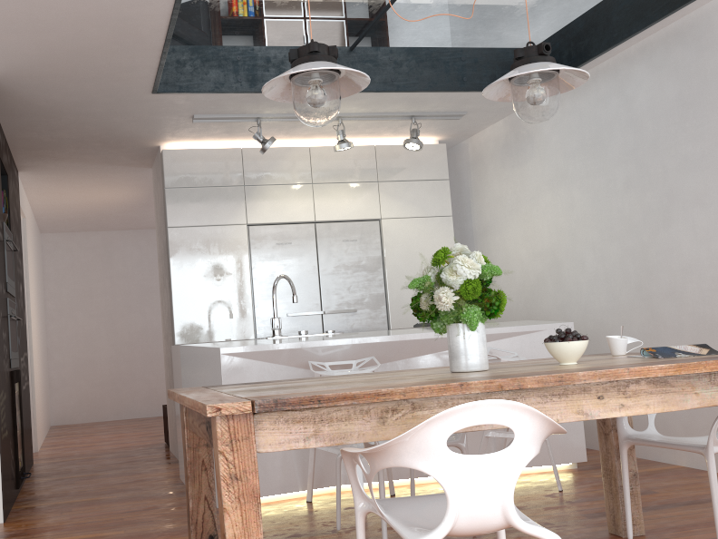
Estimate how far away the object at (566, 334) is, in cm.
278.1
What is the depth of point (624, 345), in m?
3.112
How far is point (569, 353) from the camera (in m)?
2.739
